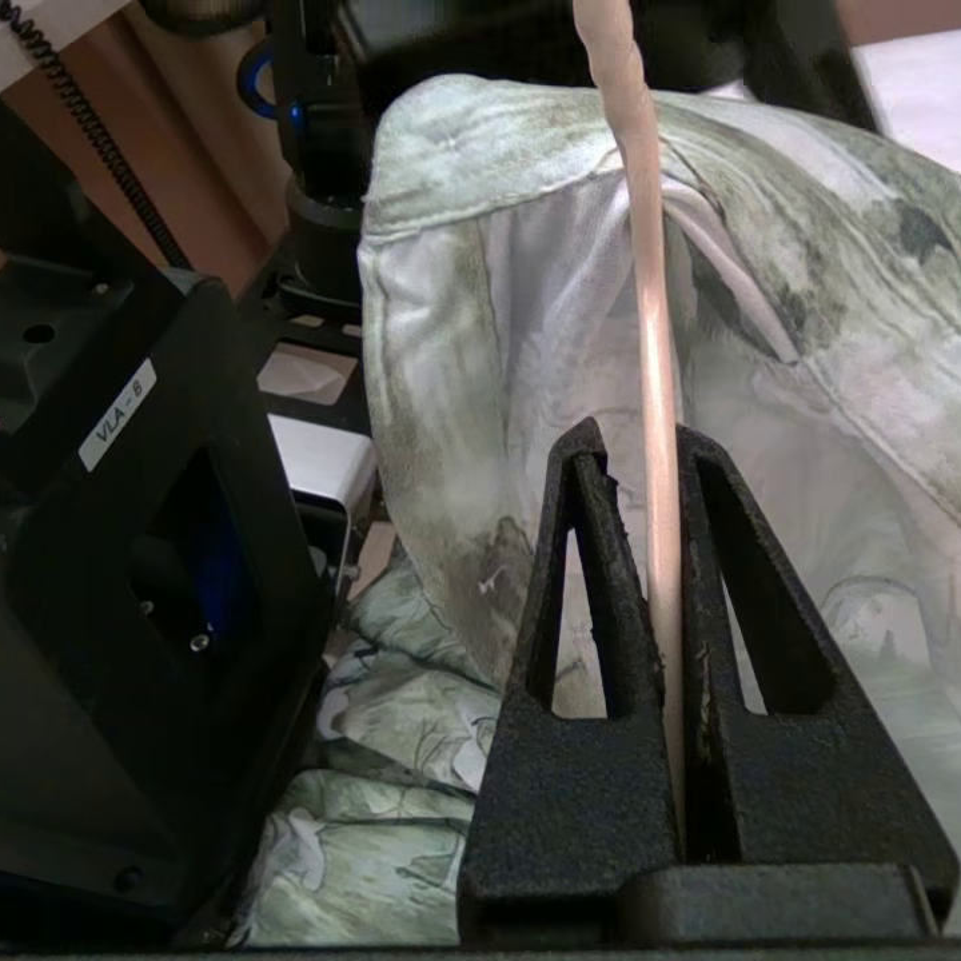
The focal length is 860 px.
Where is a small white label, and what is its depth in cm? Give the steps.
Position in the image: (130, 398)
Edges: (82, 464), (153, 368)
Apparent size = √((153 - 82)² + (464 - 368)²) = 119 px
Physical size ≈ 3.8 cm
Distance from the camera = focal length × physical size / apparent size = 860 × 3.8 / 119 = 27.5 cm
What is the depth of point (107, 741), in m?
0.293
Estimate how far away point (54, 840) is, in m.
0.376
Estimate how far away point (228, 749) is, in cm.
39.7
